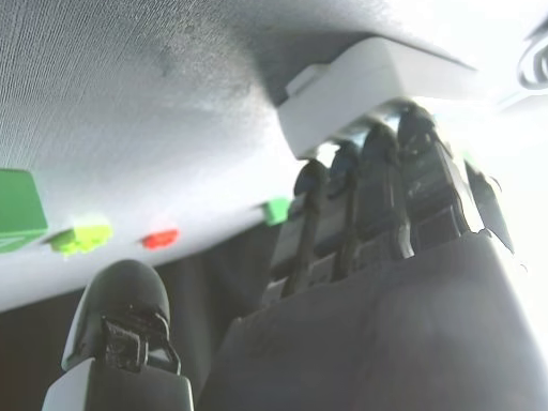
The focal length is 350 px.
(1) Quick check: how far is pixel (171, 87) from pixel (313, 147) in centimeters?
Solution: 6.6
(2) Depth ordering question: pixel (120, 109) in front of pixel (174, 31) relative to the camera?
Solution: Nope
(3) Who's closer to the camera, pixel (63, 128) or pixel (3, 10)?
Solution: pixel (3, 10)
(4) If you stretched a string from pixel (174, 31) straight to pixel (3, 10), how long would it be in centimeters?
Solution: 4.3
(5) Estimate how far from the lens pixel (313, 147) is. (Unit: centimeters)
Solution: 17.0
(6) What's the z-distance of pixel (171, 87) from the camera in centimeters?
Solution: 14.3
(7) Length of the straight line joining pixel (120, 109) and pixel (63, 128) in centimeters?
Solution: 2.2
